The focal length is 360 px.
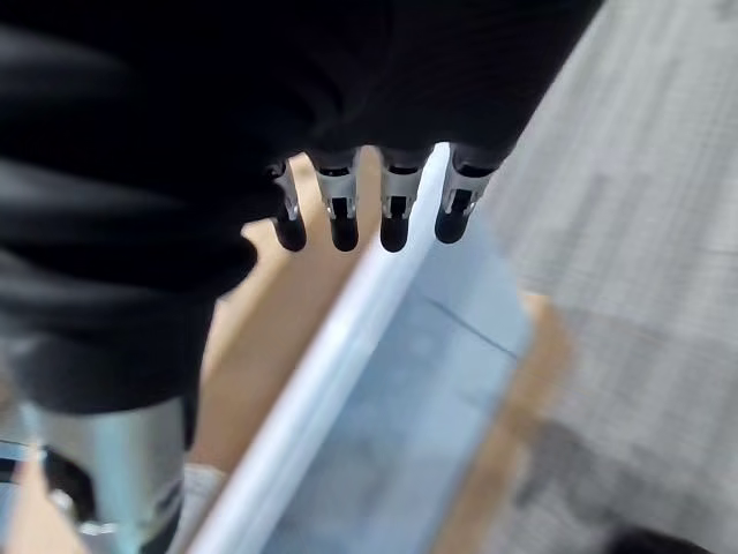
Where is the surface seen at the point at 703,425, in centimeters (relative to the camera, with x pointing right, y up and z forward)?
(42.4, -15.7, 43.4)

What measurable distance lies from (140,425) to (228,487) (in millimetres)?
210

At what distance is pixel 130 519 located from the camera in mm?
80

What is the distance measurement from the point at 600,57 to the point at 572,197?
0.380 meters

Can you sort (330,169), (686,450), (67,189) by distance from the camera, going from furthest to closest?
(686,450) → (330,169) → (67,189)

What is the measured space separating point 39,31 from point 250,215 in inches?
1.24

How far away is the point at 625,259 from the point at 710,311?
13.6 centimetres

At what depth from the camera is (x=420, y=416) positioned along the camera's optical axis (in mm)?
310

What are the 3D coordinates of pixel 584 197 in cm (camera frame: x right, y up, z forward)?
(43.5, 18.1, 68.3)

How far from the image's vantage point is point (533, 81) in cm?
7.4

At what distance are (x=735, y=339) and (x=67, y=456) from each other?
0.661 m

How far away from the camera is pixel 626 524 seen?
1.437ft

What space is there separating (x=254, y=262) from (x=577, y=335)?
25.01 inches

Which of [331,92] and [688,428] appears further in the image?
[688,428]

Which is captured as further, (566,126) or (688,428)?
(566,126)

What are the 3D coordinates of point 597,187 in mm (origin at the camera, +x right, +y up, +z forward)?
(456, 198, 675)

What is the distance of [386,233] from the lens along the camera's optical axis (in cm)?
16.6

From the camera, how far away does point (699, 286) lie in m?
0.505

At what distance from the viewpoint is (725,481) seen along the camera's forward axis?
15.65 inches

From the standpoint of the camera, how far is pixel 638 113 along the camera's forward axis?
689mm

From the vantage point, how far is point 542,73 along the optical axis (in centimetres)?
7.2

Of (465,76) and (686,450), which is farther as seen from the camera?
(686,450)

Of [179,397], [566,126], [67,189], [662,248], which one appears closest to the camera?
[67,189]
